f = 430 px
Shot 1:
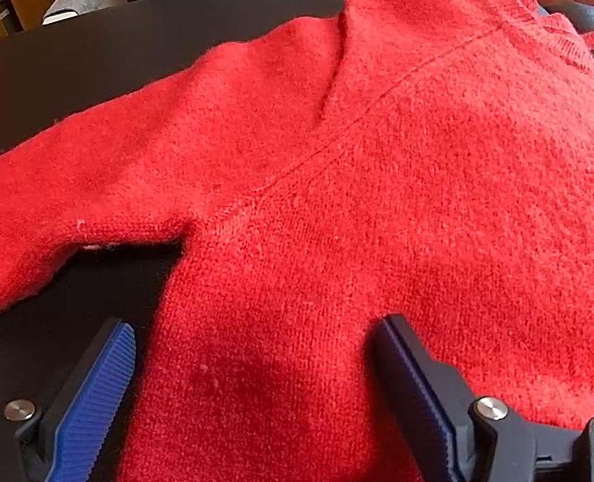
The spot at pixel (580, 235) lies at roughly 0.122 metres from the camera.
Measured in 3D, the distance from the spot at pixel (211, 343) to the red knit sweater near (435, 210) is 0.081 metres.
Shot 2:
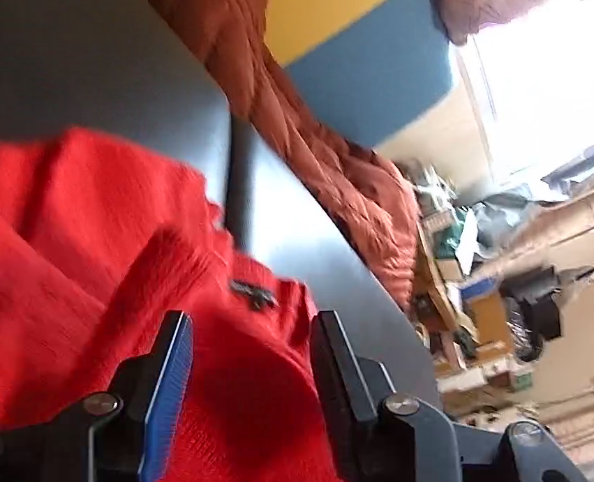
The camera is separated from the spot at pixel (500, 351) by 2.229 metres.
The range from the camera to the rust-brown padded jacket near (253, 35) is 0.651 metres.
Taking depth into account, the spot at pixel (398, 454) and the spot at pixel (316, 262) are 0.418 metres apart.
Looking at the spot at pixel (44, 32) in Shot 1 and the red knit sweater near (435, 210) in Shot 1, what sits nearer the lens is the red knit sweater near (435, 210) in Shot 1.
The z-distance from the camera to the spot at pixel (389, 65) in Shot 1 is 0.180 metres.
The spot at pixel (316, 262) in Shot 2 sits 0.490 metres from the camera.
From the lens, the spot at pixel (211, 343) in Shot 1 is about 0.112 metres away.
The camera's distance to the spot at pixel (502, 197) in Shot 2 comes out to 1.736 metres.
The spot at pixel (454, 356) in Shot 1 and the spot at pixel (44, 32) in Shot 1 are 0.441 metres apart.
